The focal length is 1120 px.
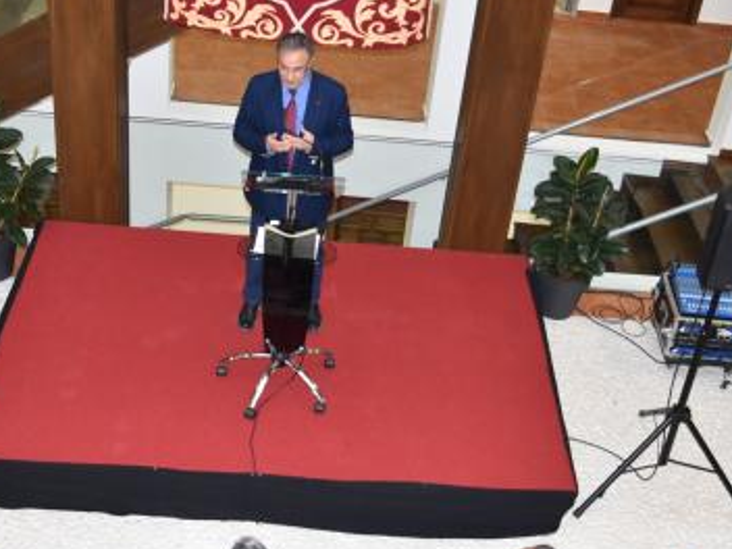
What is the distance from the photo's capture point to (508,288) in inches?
244

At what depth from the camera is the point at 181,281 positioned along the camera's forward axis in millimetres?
5988

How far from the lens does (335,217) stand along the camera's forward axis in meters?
6.62

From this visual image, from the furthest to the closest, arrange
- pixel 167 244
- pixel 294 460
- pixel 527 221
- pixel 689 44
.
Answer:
pixel 689 44
pixel 527 221
pixel 167 244
pixel 294 460

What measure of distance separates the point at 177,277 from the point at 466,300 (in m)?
1.57

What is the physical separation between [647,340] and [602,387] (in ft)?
1.90

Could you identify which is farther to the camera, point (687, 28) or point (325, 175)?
point (687, 28)

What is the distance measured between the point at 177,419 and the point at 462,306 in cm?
171

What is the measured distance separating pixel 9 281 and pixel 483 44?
2.97 metres

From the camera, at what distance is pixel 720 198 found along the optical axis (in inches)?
189

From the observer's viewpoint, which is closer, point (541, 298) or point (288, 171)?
point (288, 171)

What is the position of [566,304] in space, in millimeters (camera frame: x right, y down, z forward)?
(1152, 172, 6431)

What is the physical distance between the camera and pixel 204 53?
9.67 m

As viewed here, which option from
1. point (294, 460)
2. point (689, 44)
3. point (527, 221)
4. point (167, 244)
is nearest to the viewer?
point (294, 460)

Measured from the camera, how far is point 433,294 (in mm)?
6105

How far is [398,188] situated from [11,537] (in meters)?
2.95

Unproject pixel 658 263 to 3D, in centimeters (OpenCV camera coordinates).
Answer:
(204, -8, 780)

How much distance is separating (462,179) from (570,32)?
5538mm

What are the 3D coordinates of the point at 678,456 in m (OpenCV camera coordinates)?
(1.58, 0.92, 5.68)

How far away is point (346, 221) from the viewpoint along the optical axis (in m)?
6.98

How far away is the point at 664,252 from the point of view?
7789 mm

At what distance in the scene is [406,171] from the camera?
21.7 ft

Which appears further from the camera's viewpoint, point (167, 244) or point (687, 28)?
point (687, 28)
